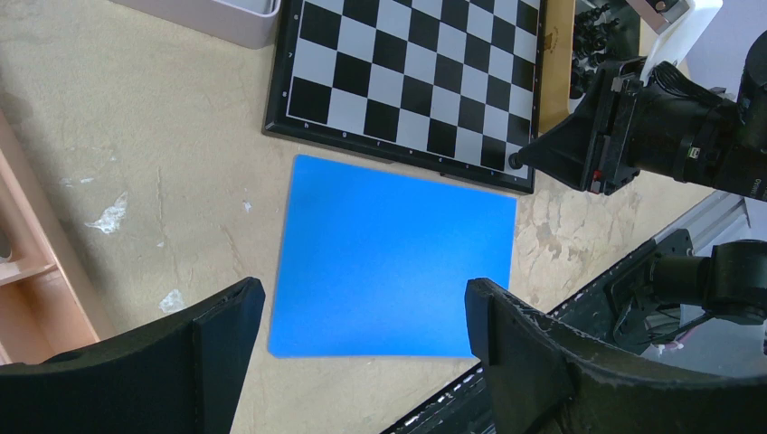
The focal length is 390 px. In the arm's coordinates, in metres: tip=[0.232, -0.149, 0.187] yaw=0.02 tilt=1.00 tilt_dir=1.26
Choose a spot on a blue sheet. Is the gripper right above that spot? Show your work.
Blue sheet: pixel (399, 245)
Going straight down, the gripper lands at: (277, 270)
Error right in the image ≈ 0.105 m
Error up in the image ≈ 0.021 m
Image right, in the arm's axes = (cos(yaw), sin(yaw)) = (cos(0.02), sin(0.02)) = (1.000, 0.020)
Image up, in the arm's axes = (-sin(yaw), cos(yaw)) = (-0.020, 1.000)
Move = error right * image right + error up * image up = 0.105 * (1.000, 0.020) + 0.021 * (-0.020, 1.000) = (0.105, 0.023) m
Goal = tip + move = (0.232, -0.149) + (0.105, 0.023) = (0.337, -0.126) m
Distance to move = sqrt(0.105^2 + 0.023^2) = 0.107 m
Lined up (within 0.02 m)? 0.107 >= 0.02, so no
